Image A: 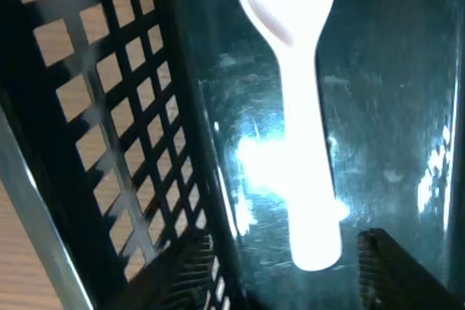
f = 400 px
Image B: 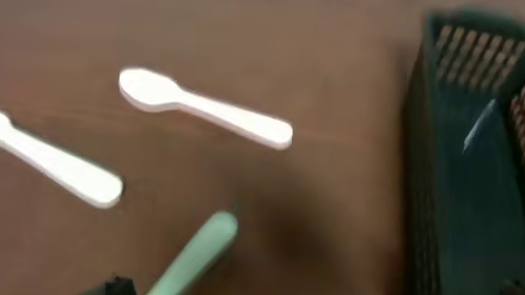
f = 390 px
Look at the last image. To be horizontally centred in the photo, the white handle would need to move right.
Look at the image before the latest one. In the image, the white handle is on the right.
